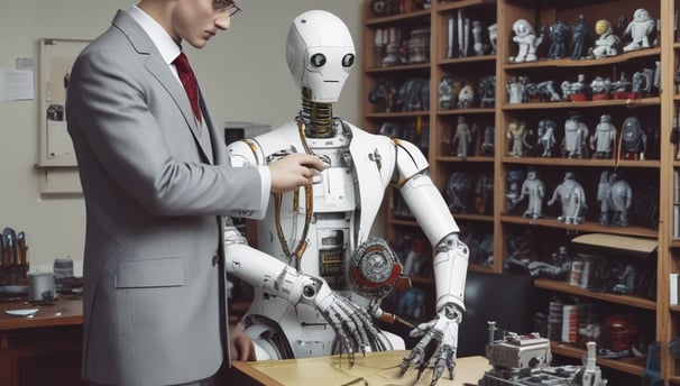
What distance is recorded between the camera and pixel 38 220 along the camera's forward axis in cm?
458

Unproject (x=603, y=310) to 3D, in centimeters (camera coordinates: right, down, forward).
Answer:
(134, 60, 443)

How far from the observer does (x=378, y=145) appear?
2.76 meters

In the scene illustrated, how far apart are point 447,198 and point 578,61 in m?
1.16

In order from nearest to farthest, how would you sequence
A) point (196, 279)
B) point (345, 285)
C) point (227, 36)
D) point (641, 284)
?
point (196, 279), point (345, 285), point (641, 284), point (227, 36)

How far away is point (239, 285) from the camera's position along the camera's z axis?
12.8 feet

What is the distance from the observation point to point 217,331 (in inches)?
70.7

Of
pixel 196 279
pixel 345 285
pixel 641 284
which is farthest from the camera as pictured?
pixel 641 284

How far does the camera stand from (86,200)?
1.69 metres

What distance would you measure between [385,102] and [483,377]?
360 cm

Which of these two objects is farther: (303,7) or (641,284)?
(303,7)

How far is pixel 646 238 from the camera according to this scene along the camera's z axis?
3984 millimetres

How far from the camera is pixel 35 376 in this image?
10.3 ft

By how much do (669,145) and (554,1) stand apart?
129cm

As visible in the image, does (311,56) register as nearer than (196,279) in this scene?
No

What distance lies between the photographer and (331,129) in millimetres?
2766

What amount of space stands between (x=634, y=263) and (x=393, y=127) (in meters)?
1.79

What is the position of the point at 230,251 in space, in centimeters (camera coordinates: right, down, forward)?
(-32, 17, 255)

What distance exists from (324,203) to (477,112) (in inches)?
93.1

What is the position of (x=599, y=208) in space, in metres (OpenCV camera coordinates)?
(1.34, 0.08, 4.49)

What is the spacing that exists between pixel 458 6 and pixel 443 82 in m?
0.43

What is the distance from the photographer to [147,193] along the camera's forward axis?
1557 millimetres
